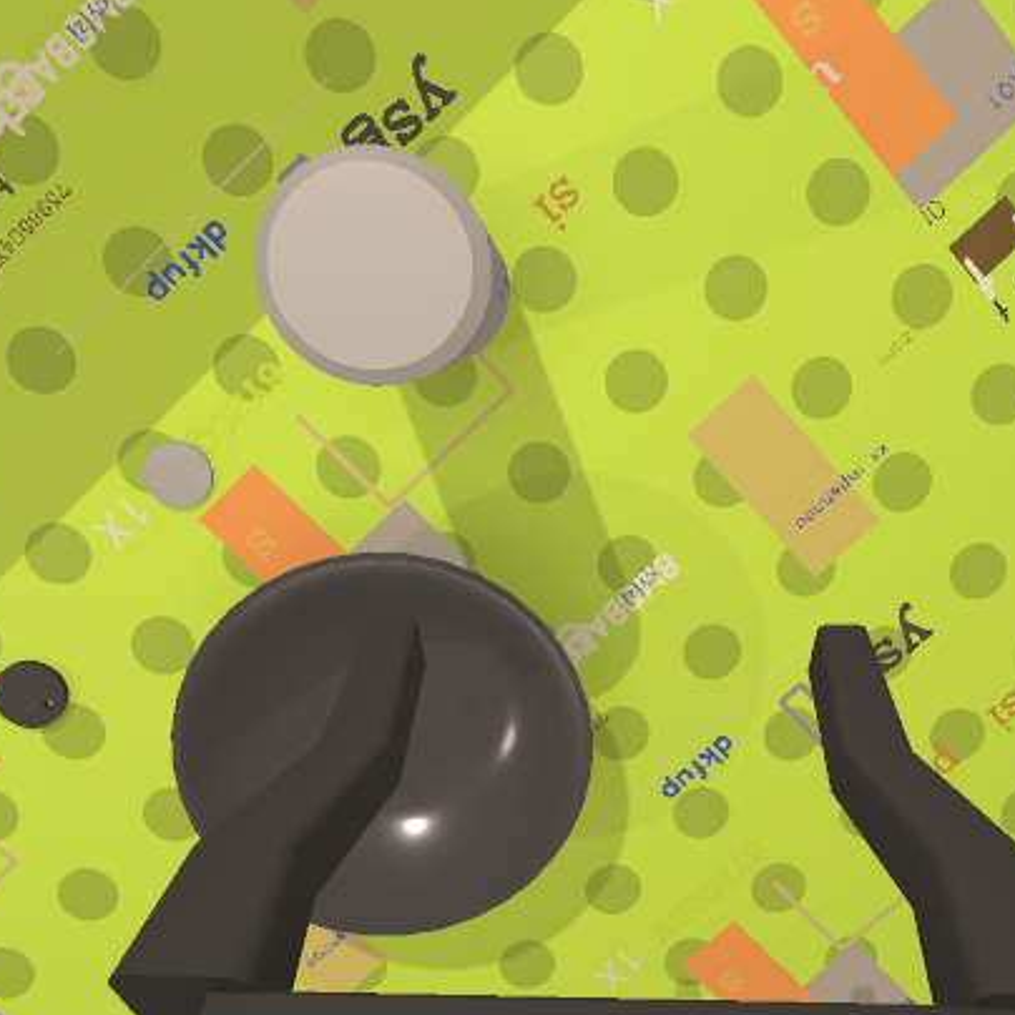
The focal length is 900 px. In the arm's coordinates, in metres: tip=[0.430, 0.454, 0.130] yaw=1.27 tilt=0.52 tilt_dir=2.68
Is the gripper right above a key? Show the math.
Key: at (11, 687)
Where the gripper would land: (570, 453)
Error right in the picture ≈ -0.214 m
Error up in the picture ≈ -0.089 m
Picture right, in the arm's axes = (cos(yaw), sin(yaw)) = (cos(1.27), sin(1.27)) = (0.296, 0.955)
Picture up, in the arm's axes = (-sin(yaw), cos(yaw)) = (-0.955, 0.296)
Move = error right · picture right + error up · picture up = -0.214 · (0.296, 0.955) + (-0.089) · (-0.955, 0.296) = (0.022, -0.231) m
Goal = tip + move = (0.430, 0.454) + (0.022, -0.231) = (0.452, 0.223) m
Distance to move = √(0.022² + (-0.231)²) = 0.232 m
Lined up (within 0.02 m)? 0.232 ≥ 0.02, so no
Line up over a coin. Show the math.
Coin: at (177, 473)
Where the gripper would land: (570, 453)
Error right in the picture ≈ -0.146 m
Error up in the picture ≈ -0.006 m
Picture right, in the arm's axes = (cos(yaw), sin(yaw)) = (cos(1.27), sin(1.27)) = (0.296, 0.955)
Picture up, in the arm's axes = (-sin(yaw), cos(yaw)) = (-0.955, 0.296)
Move = error right · picture right + error up · picture up = -0.146 · (0.296, 0.955) + (-0.006) · (-0.955, 0.296) = (-0.037, -0.141) m
Goal = tip + move = (0.430, 0.454) + (-0.037, -0.141) = (0.393, 0.313) m
Distance to move = √((-0.037)² + (-0.141)²) = 0.146 m
Lined up before moving (within 0.02 m)? 0.146 ≥ 0.02, so no
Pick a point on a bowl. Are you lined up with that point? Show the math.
Bowl: at (466, 747)
Where the gripper would land: (570, 453)
Error right in the picture ≈ -0.042 m
Error up in the picture ≈ -0.119 m
Picture right, in the arm's axes = (cos(yaw), sin(yaw)) = (cos(1.27), sin(1.27)) = (0.296, 0.955)
Picture up, in the arm's axes = (-sin(yaw), cos(yaw)) = (-0.955, 0.296)
Move = error right · picture right + error up · picture up = -0.042 · (0.296, 0.955) + (-0.119) · (-0.955, 0.296) = (0.101, -0.075) m
Goal = tip + move = (0.430, 0.454) + (0.101, -0.075) = (0.531, 0.379) m
Distance to move = √(0.101² + (-0.075)²) = 0.126 m
Lined up (within 0.02 m)? 0.126 ≥ 0.02, so no
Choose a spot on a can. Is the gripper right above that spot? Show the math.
Can: at (378, 267)
Where the gripper would land: (570, 453)
Error right in the picture ≈ -0.047 m
Error up in the picture ≈ 0.061 m
Picture right, in the arm's axes = (cos(yaw), sin(yaw)) = (cos(1.27), sin(1.27)) = (0.296, 0.955)
Picture up, in the arm's axes = (-sin(yaw), cos(yaw)) = (-0.955, 0.296)
Move = error right · picture right + error up · picture up = -0.047 · (0.296, 0.955) + 0.061 · (-0.955, 0.296) = (-0.072, -0.027) m
Goal = tip + move = (0.430, 0.454) + (-0.072, -0.027) = (0.358, 0.427) m
Distance to move = √((-0.072)² + (-0.027)²) = 0.077 m
Lined up (within 0.02 m)? 0.077 ≥ 0.02, so no
